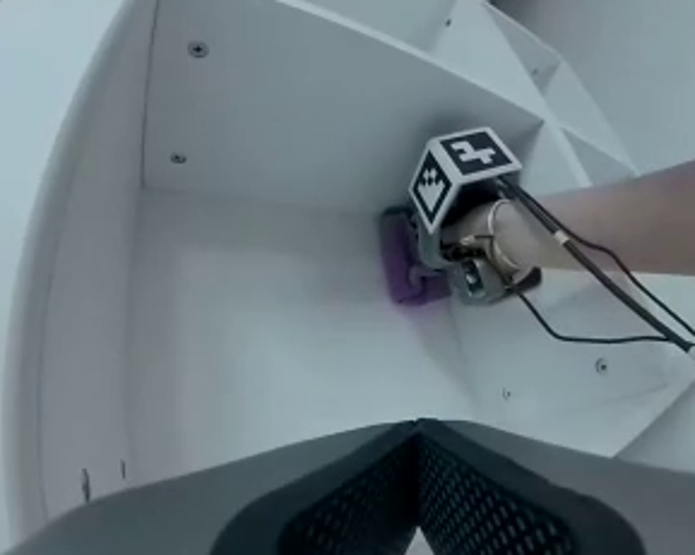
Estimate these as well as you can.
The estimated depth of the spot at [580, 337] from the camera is 32cm.
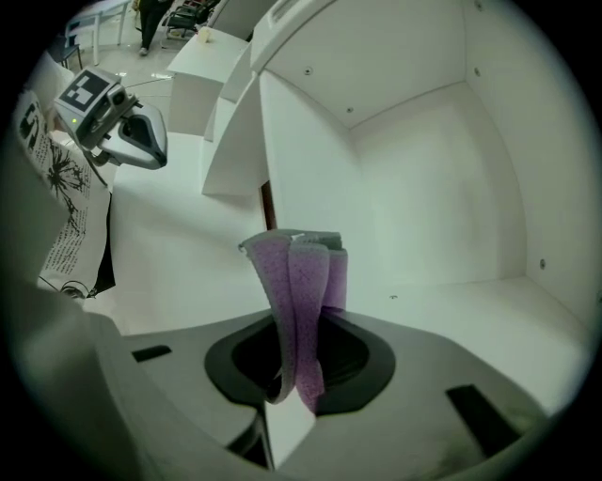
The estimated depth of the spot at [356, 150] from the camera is 29cm.
